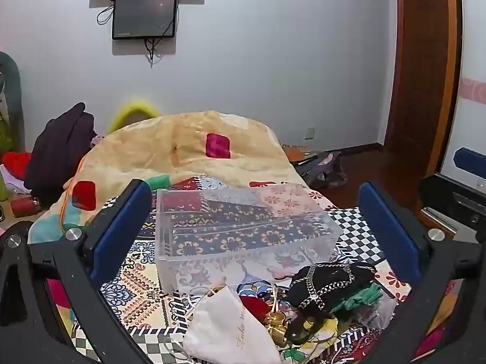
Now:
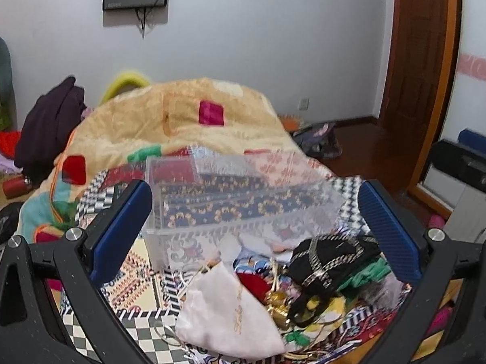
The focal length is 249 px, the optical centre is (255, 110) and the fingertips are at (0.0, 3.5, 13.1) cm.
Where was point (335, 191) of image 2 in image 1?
[335, 222]
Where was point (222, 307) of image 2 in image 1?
[226, 325]
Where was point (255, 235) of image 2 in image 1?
[258, 263]
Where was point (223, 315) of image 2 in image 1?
[227, 332]
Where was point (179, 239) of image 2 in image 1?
[187, 266]
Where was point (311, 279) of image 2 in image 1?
[307, 302]
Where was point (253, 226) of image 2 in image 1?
[257, 254]
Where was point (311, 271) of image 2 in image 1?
[308, 295]
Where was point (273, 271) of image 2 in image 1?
[274, 295]
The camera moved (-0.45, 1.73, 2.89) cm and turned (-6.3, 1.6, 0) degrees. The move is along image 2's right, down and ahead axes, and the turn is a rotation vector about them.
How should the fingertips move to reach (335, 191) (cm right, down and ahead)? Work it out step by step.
In image 1: (335, 222)
Lens distortion: too large to triangulate
Depth by eye: about 32.5 cm
Right of the camera: about 11.3 cm
Down from the camera: about 11.5 cm
Offset = (right, down, depth) - fingertips = (11.3, 11.5, 32.5) - (0.0, 3.5, 13.1) = (11.3, 8.0, 19.4) cm
Would closing now pinch that exact spot? no
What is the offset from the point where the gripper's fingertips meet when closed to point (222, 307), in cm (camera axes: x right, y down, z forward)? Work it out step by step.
In image 1: (226, 325)
Lens distortion: too large to triangulate
Depth by eye: about 17.6 cm
Right of the camera: about -3.1 cm
Down from the camera: about 18.2 cm
Offset = (right, down, depth) - fingertips = (-3.1, 18.2, 17.6) - (0.0, 3.5, 13.1) = (-3.1, 14.7, 4.5) cm
Would closing now pinch that exact spot? no
